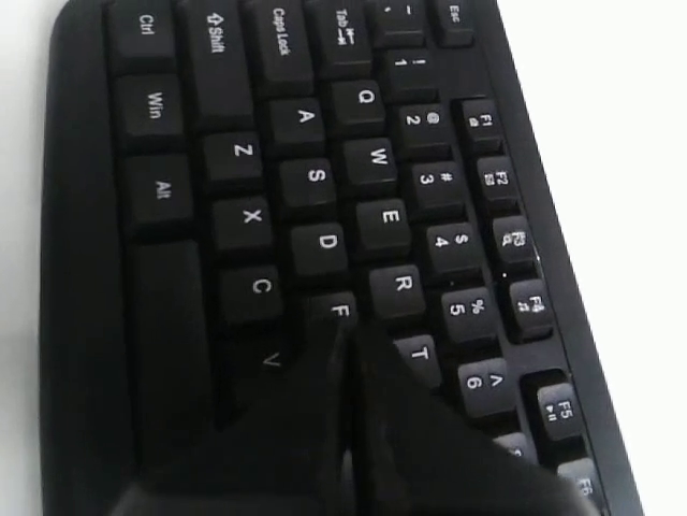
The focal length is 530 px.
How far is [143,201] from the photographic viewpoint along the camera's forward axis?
0.136 meters

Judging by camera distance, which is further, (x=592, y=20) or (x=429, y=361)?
(x=592, y=20)

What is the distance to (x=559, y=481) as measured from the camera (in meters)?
0.057

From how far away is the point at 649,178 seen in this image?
19.6 centimetres

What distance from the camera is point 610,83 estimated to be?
204mm

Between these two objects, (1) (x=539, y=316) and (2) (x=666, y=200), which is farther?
(2) (x=666, y=200)

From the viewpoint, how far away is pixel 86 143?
5.54 inches

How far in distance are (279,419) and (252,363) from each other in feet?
0.192

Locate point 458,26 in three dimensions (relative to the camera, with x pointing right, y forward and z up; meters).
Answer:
(0.038, 0.172, 0.068)

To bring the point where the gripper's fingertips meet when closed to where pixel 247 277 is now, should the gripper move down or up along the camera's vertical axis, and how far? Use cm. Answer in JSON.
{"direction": "up", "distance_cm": 2.3}

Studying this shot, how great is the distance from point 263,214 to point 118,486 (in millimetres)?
71

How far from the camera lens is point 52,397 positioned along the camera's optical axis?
125 millimetres

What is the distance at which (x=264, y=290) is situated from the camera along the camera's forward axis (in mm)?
135

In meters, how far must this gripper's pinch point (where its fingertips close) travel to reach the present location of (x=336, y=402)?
0.040

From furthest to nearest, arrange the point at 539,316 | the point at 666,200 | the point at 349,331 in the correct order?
the point at 666,200 > the point at 539,316 > the point at 349,331

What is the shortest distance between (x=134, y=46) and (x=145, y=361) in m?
0.086

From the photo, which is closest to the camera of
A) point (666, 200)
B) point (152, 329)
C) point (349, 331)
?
point (349, 331)

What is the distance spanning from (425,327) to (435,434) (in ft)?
0.248

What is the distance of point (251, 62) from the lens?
0.511 ft

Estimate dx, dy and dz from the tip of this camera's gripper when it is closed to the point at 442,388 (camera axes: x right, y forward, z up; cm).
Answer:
(2.5, 2.0, -0.6)

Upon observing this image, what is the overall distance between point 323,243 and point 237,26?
0.228 ft

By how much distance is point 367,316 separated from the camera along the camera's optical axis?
140mm

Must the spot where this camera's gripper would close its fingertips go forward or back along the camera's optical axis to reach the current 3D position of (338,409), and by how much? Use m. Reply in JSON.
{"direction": "back", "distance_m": 0.039}

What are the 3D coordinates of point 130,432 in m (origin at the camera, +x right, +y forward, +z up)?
(-0.049, 0.123, -0.045)

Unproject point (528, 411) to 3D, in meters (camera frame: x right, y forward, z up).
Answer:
(0.050, 0.143, -0.047)

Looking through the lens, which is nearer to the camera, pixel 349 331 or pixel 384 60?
pixel 349 331
